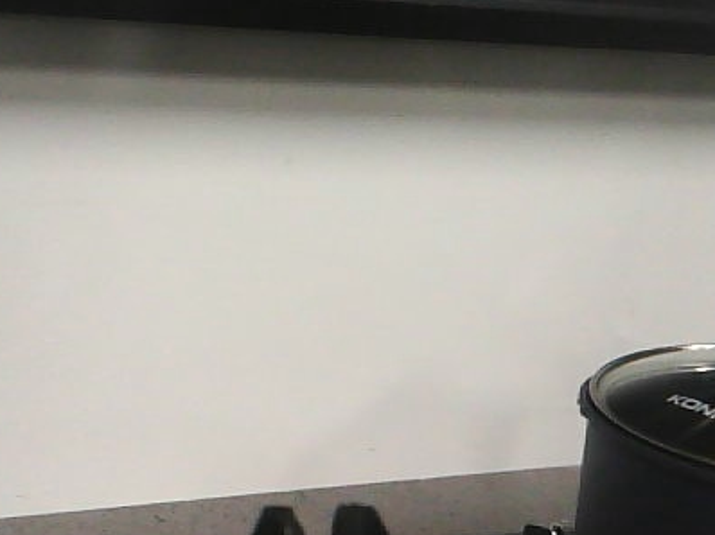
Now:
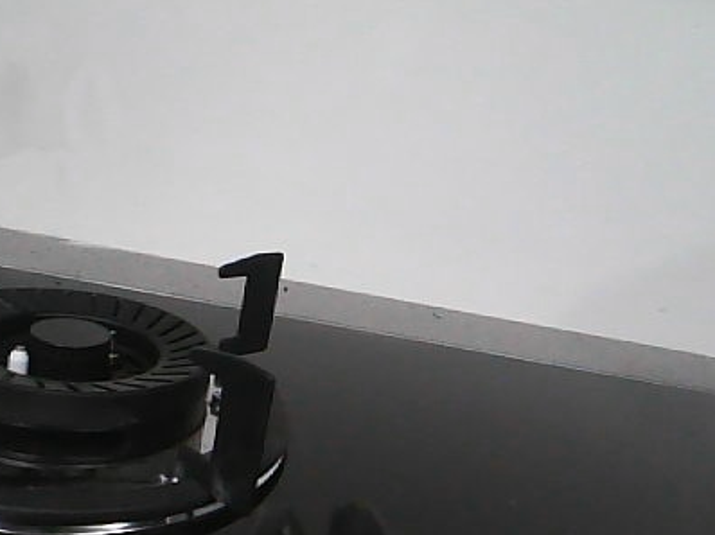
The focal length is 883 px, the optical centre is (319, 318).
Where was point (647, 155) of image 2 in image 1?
[324, 318]
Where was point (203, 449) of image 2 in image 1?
out of view
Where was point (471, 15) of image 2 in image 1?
[124, 227]
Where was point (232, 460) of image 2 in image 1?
out of view
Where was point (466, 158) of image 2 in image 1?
[154, 359]
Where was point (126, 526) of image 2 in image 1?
out of view
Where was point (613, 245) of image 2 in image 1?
[314, 403]
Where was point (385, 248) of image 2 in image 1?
[93, 461]
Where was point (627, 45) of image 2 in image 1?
[280, 227]
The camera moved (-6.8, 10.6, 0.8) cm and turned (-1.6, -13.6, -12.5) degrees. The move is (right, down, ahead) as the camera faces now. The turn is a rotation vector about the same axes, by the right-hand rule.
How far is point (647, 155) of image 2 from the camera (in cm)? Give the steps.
Same point in image 1: (324, 318)
Lens distortion: small
With the camera's turn undone = (324, 318) rotated by (1.6, 13.6, 12.5) degrees = (539, 318)
Parallax in y = 318 - 155 = 163 px
Pixels from centre = 318 - 318 = 0 px
Depth = (focal length · move down - pixels from centre · move ahead) / parallax = (883 · 10.6 - 0 · 0.8) / 163 = (9359.8 - 0) / 163 = 9359.8 / 163 = 57.4 cm
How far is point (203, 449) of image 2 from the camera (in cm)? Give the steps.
Same point in image 1: out of view, so can't triangulate
Depth ≈ 32.0 cm
